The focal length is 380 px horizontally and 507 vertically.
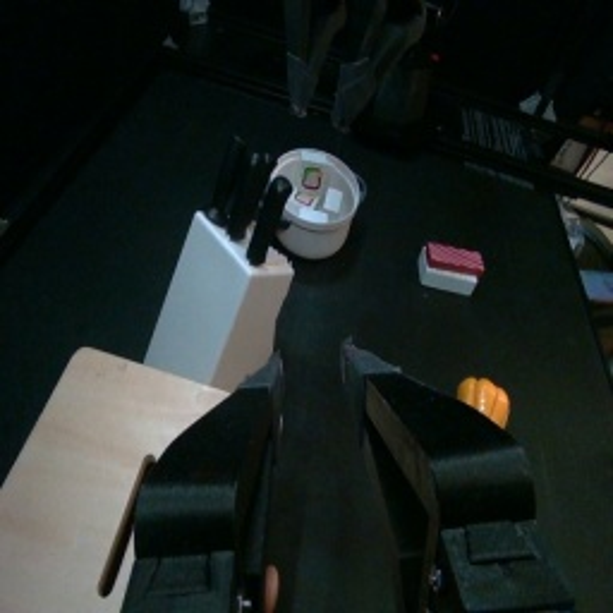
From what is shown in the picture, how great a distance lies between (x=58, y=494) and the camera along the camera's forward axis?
0.682 ft

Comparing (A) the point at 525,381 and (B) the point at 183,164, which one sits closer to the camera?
(A) the point at 525,381

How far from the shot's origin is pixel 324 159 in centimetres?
49.6

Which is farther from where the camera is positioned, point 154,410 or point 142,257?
point 142,257

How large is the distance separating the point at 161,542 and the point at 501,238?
0.60m

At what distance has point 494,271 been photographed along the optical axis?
0.53 meters

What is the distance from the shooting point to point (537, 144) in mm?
737

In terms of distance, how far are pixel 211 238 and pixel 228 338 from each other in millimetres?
60

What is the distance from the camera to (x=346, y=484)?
0.35 metres

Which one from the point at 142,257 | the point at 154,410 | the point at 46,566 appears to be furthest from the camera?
the point at 142,257

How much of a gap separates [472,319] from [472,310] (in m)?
0.01

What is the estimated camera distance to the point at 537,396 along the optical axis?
0.43 meters

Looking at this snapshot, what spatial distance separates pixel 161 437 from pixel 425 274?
362 millimetres

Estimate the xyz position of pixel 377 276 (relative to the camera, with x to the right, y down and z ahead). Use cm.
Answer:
(9.0, -3.2, 48.5)

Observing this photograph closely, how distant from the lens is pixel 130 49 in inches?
23.17

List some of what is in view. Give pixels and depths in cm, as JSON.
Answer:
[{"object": "block", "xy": [223, 293], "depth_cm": 28.9}, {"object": "wooden box", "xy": [85, 468], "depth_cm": 21.6}]

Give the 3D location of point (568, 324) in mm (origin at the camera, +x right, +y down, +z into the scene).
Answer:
(350, 15, 499)

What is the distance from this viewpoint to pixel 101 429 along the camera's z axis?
22.8 centimetres
